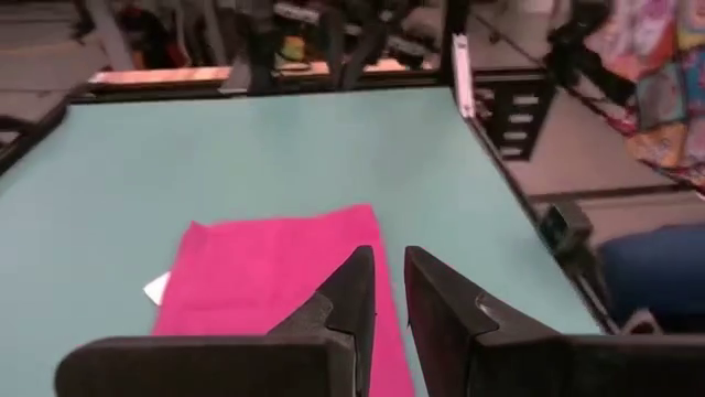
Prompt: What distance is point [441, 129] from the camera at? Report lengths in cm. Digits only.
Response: 61.2

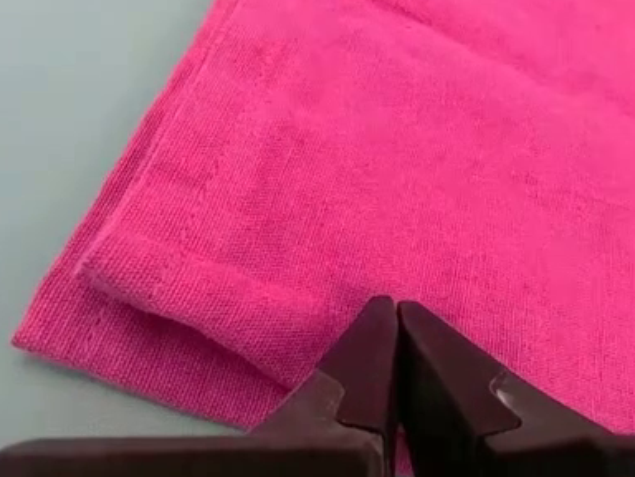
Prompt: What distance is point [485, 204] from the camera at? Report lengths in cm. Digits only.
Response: 13.7

